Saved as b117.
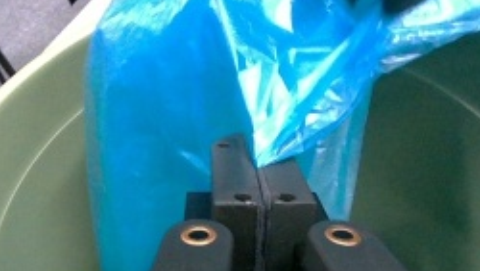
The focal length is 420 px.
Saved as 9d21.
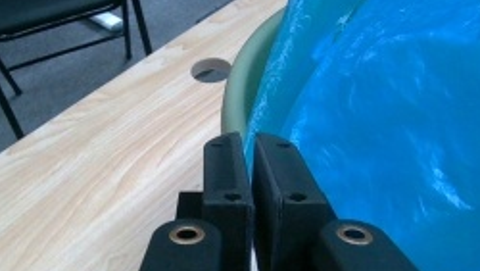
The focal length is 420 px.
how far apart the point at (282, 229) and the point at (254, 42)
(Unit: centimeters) About 12.6cm.
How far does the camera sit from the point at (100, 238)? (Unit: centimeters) About 34.2cm.
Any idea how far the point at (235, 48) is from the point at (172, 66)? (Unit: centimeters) About 8.4cm.
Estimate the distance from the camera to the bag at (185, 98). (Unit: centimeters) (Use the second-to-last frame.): About 11.9cm.
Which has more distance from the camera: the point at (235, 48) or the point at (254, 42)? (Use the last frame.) The point at (235, 48).
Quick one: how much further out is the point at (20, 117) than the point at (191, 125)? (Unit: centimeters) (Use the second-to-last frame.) About 4.5cm.
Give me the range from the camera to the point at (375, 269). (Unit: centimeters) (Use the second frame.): About 6.3cm.
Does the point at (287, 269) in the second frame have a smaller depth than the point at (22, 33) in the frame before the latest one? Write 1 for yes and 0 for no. 1
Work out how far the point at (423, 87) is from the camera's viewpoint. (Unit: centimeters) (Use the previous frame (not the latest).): About 17.9cm.
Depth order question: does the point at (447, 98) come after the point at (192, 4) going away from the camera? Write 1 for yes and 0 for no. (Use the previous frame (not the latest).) 1
